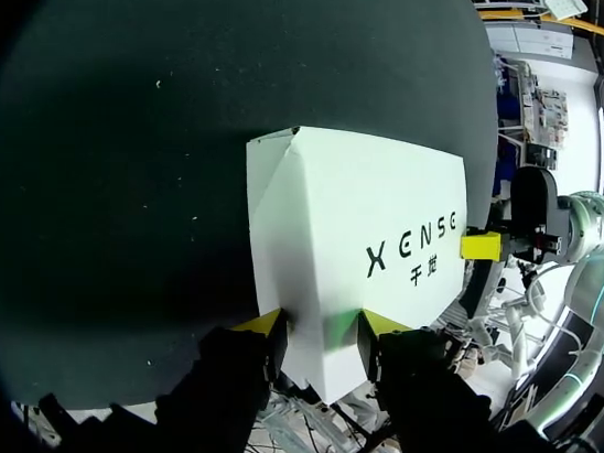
Q: depth from camera for the spot at (312, 61)
Give it in cm. Format: JSON
A: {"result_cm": 11.4}
Q: Tell me how far into the scene the spot at (439, 240) sits, measured from the camera. Give it in cm. Format: JSON
A: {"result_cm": 15.6}
Q: Quick one: the spot at (425, 352) or the spot at (499, 99), which is farther out from the camera? Format: JSON
A: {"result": "spot at (499, 99)"}
Q: Is the spot at (379, 319) located more distant from the camera compared to the spot at (427, 255)? Format: JSON
A: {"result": false}
Q: Compute the norm of the vector from the spot at (439, 240) to the spot at (341, 309). Give it in cm. Format: JSON
A: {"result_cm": 10.7}
Q: Measure how far the spot at (427, 255) and the spot at (379, 319) are from each other. Give it in cm. Format: JSON
A: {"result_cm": 7.7}
